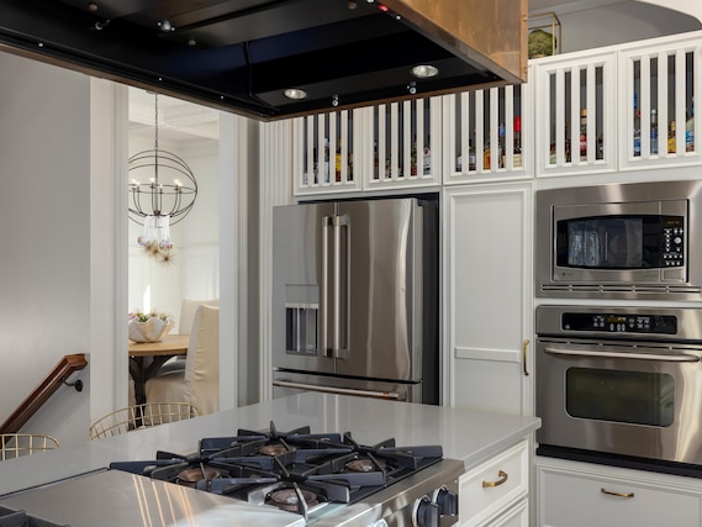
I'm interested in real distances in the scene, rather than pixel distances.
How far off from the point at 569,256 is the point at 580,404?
2.07ft

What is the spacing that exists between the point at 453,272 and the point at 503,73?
1.66 m

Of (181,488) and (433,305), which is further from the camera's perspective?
(433,305)

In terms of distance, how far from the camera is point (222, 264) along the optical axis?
4036mm

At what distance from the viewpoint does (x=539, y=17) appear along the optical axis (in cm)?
346

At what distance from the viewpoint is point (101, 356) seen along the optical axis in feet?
12.0

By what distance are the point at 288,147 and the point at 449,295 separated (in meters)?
1.22

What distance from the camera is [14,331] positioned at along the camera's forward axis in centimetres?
401

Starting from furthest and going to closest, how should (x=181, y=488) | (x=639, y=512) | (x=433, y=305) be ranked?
(x=433, y=305) → (x=639, y=512) → (x=181, y=488)

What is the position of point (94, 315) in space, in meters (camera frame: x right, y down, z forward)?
(-1.33, 0.27, 3.62)

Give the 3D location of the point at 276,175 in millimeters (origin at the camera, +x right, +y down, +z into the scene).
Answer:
(-403, -477, 3793)

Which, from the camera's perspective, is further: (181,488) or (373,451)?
(373,451)

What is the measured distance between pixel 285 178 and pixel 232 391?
4.08 feet

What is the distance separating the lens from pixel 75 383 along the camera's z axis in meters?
3.62

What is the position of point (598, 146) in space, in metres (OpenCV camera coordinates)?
(1.06, -0.50, 2.97)

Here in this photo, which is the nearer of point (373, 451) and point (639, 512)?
point (373, 451)

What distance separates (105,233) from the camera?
145 inches

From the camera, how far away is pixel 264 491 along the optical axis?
1.34 meters

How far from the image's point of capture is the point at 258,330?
405 centimetres

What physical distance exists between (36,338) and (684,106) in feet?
11.3

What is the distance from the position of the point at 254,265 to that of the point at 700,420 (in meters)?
2.44

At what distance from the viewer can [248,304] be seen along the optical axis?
4.02 meters

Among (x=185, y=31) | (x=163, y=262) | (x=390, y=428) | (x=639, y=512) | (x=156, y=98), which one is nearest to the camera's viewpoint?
(x=185, y=31)
